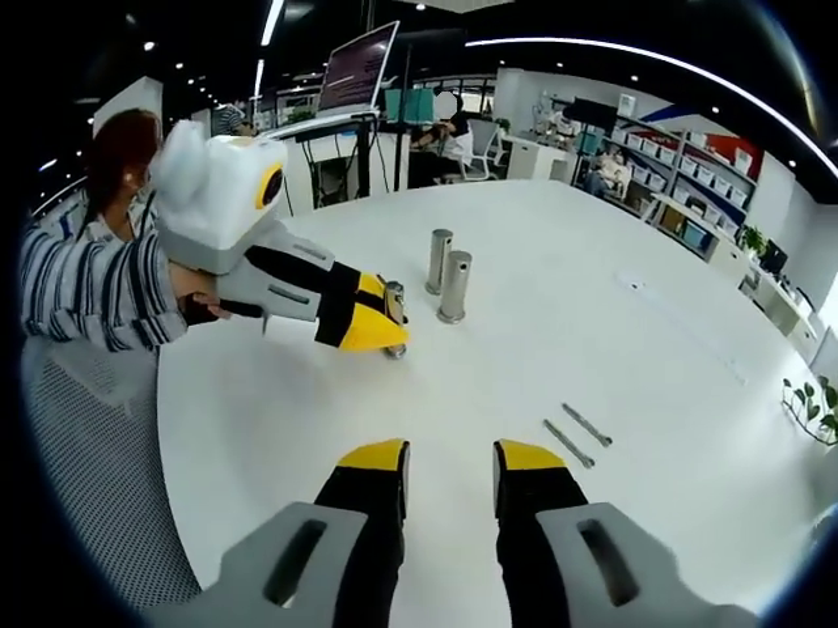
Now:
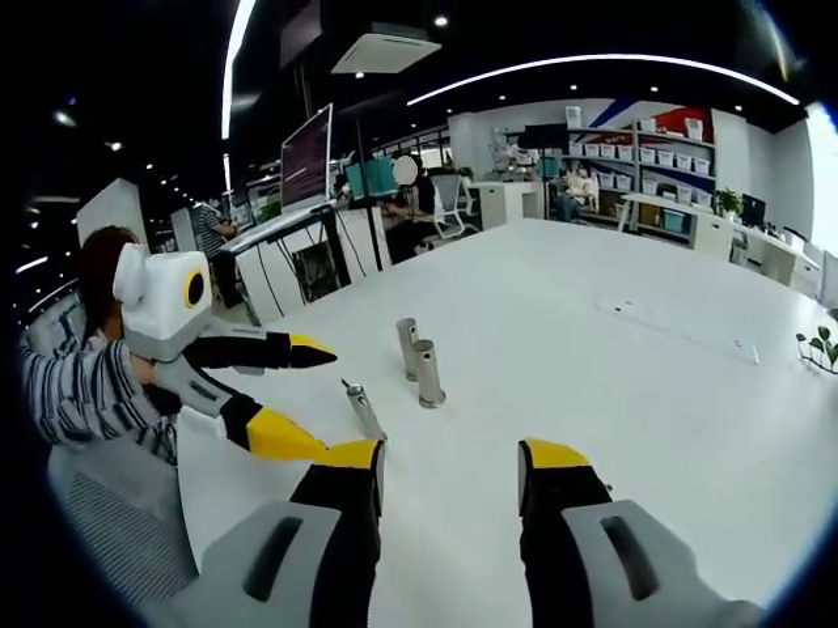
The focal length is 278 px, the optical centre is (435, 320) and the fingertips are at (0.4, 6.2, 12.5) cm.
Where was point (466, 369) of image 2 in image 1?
[488, 296]
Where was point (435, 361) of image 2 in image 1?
[467, 275]
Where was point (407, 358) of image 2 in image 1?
[433, 269]
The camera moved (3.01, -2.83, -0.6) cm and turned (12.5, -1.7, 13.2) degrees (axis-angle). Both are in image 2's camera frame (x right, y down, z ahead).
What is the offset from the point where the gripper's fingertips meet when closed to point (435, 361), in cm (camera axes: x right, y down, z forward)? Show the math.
In image 1: (467, 275)
Lens distortion: small
Without the rotation = (467, 275) rotated by (-12.5, 1.7, -13.2) degrees = (471, 328)
Parallax in x = 471 − 435 = 36 px
Pixels from centre = 471 − 435 = 36 px
Depth = (focal length × move right − pixels from centre × move ahead) ÷ parallax = (278 × 3.01 − 36 × (-0.6)) ÷ 36 = (836.78 − (-21.6)) ÷ 36 = 858.38 ÷ 36 = 23.8 cm
Right of the camera = (x − centre x) × depth ÷ focal length = (435 − 435) × 23.8 ÷ 278 = 0.0 cm
Down from the camera = (y − centre y) × depth ÷ focal length = (361 − 320) × 23.8 ÷ 278 = 3.5 cm
Offset = (right, down, depth) − fingertips = (0.0, 3.5, 23.8) − (0.4, 6.2, 12.5) = (-0.4, -2.7, 11.3) cm
Would closing now pinch that exact spot? no
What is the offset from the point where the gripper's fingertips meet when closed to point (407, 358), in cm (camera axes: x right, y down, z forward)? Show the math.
In image 1: (433, 269)
Lens distortion: small
Without the rotation = (433, 269) rotated by (-12.5, 1.7, -13.2) degrees = (437, 331)
Parallax in x = 437 − 407 = 30 px
Pixels from centre = 437 − 435 = 2 px
Depth = (focal length × move right − pixels from centre × move ahead) ÷ parallax = (278 × 3.01 − 2 × (-0.6)) ÷ 30 = (836.78 − (-1.2)) ÷ 30 = 837.98 ÷ 30 = 27.9 cm
Right of the camera = (x − centre x) × depth ÷ focal length = (407 − 435) × 27.9 ÷ 278 = -2.8 cm
Down from the camera = (y − centre y) × depth ÷ focal length = (358 − 320) × 27.9 ÷ 278 = 3.8 cm
Offset = (right, down, depth) − fingertips = (-2.8, 3.8, 27.9) − (0.4, 6.2, 12.5) = (-3.2, -2.4, 15.4) cm
Would closing now pinch that exact spot? no
